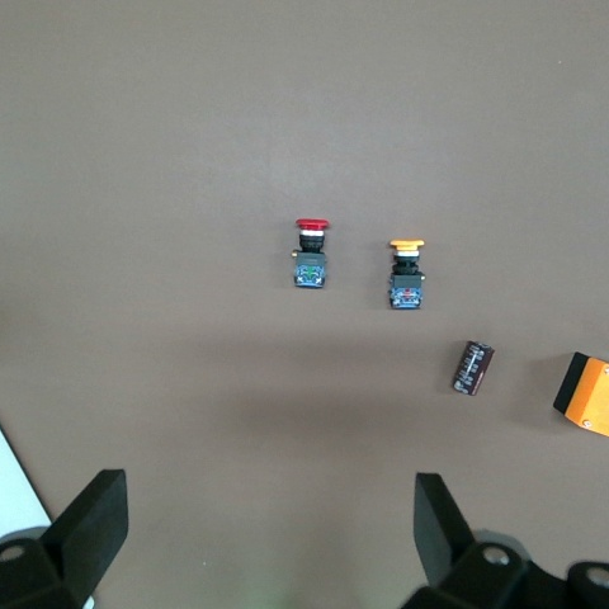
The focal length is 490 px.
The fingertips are 44.2 cm off the table.
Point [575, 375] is 1.6 cm above the table.
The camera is 59.4 cm above the table.
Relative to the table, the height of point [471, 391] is 2.5 cm.
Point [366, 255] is 0.0 cm above the table.
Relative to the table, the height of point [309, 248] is 2.5 cm.
